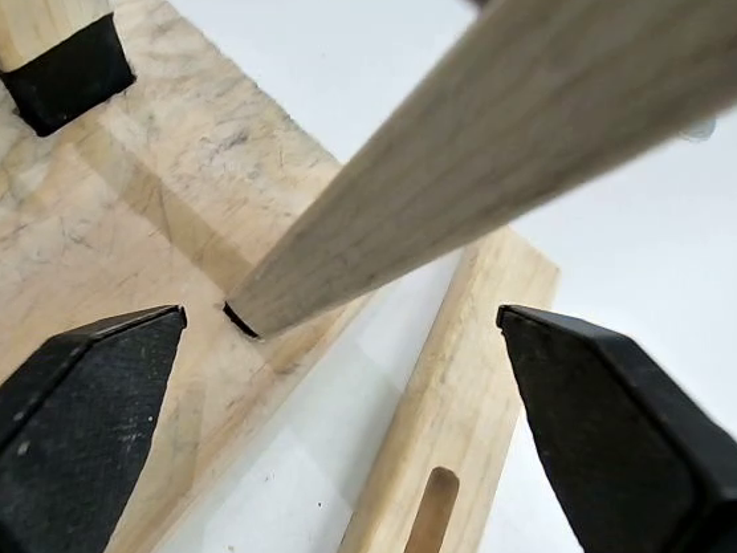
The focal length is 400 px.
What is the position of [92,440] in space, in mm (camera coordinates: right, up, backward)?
(-45, -27, -62)

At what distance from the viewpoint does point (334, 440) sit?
0.464 feet

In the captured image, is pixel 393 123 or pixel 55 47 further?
pixel 55 47

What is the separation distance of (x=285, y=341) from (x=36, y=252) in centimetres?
7.7

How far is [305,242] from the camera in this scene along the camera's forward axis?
0.08m

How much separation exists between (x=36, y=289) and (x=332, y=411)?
100mm

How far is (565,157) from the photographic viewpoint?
4.4cm

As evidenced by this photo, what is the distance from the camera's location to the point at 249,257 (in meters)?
0.13

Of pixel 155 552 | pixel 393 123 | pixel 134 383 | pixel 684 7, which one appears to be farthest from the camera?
pixel 155 552

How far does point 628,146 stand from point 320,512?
0.14 metres

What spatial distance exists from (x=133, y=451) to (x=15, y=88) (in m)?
0.11

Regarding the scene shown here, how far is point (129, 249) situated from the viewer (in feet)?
0.39

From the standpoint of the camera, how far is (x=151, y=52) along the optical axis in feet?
0.47

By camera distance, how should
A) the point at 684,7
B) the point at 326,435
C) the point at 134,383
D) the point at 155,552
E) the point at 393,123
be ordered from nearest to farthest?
the point at 684,7, the point at 393,123, the point at 134,383, the point at 155,552, the point at 326,435

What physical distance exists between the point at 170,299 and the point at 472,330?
103mm

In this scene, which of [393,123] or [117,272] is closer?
[393,123]

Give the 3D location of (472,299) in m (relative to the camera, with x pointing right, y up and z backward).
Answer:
(0.039, -0.009, -0.153)

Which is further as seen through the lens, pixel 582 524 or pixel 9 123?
pixel 9 123

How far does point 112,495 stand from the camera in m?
0.07

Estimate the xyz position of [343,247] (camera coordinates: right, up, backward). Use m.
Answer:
(-0.005, 0.005, -0.074)

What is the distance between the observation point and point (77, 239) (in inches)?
4.59

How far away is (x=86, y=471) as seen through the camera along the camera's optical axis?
60 millimetres

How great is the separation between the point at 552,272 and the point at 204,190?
136 millimetres
